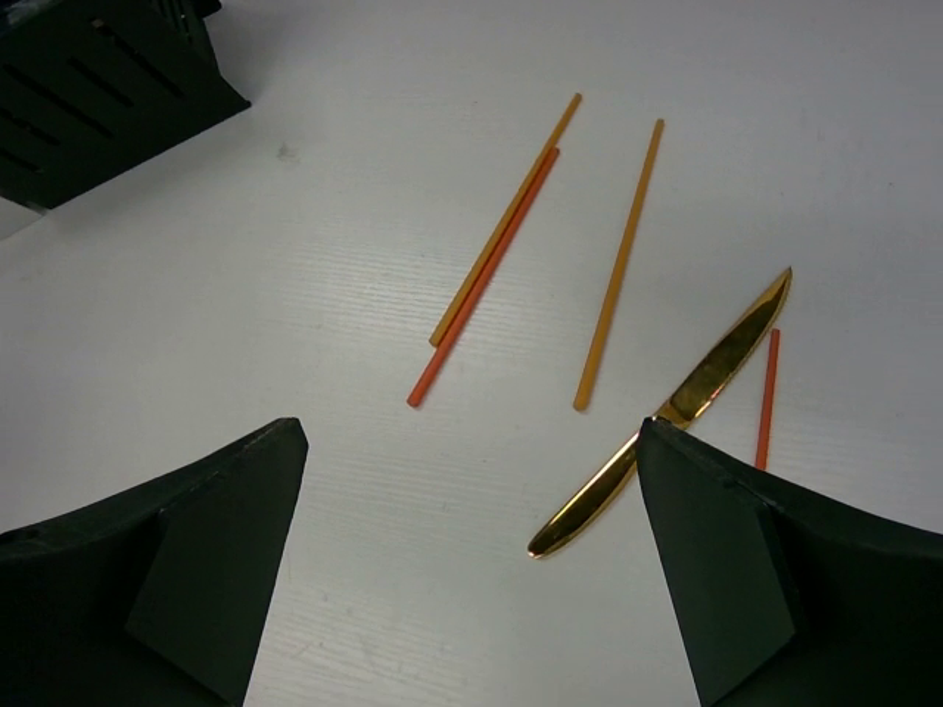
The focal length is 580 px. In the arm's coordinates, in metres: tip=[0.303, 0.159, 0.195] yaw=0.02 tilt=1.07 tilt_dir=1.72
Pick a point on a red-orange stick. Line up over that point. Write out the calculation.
Red-orange stick: pixel (447, 345)
Where the gripper would land: (546, 452)
Error right in the image ≈ -0.059 m
Error up in the image ≈ 0.065 m
Image right, in the arm's axes = (cos(yaw), sin(yaw)) = (cos(0.02), sin(0.02)) = (1.000, 0.020)
Image up, in the arm's axes = (-sin(yaw), cos(yaw)) = (-0.020, 1.000)
Move = error right · image right + error up · image up = -0.059 · (1.000, 0.020) + 0.065 · (-0.020, 1.000) = (-0.060, 0.064) m
Goal = tip + move = (0.303, 0.159) + (-0.060, 0.064) = (0.243, 0.223) m
Distance to move = √((-0.060)² + 0.064²) = 0.088 m
Lined up before moving (within 0.02 m)? 0.088 ≥ 0.02, so no
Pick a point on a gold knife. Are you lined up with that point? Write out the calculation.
Gold knife: pixel (709, 379)
Where the gripper would land: (546, 452)
Error right in the image ≈ 0.091 m
Error up in the image ≈ 0.039 m
Image right, in the arm's axes = (cos(yaw), sin(yaw)) = (cos(0.02), sin(0.02)) = (1.000, 0.020)
Image up, in the arm's axes = (-sin(yaw), cos(yaw)) = (-0.020, 1.000)
Move = error right · image right + error up · image up = 0.091 · (1.000, 0.020) + 0.039 · (-0.020, 1.000) = (0.090, 0.041) m
Goal = tip + move = (0.303, 0.159) + (0.090, 0.041) = (0.393, 0.200) m
Distance to move = √(0.090² + 0.041²) = 0.099 m
Lined up (within 0.02 m)? 0.099 ≥ 0.02, so no
